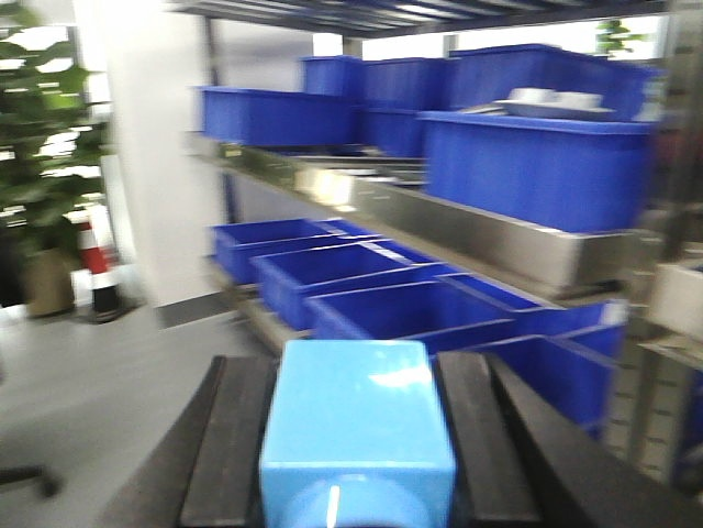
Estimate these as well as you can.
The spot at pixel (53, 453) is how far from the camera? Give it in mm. That's 1681 mm.
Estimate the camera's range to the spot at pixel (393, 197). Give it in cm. About 105.2 cm from the camera.
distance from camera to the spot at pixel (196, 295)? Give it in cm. Around 242.4 cm.
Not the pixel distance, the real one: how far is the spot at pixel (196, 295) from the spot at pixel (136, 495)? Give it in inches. Looks like 96.4 in.
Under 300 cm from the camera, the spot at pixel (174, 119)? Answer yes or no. yes
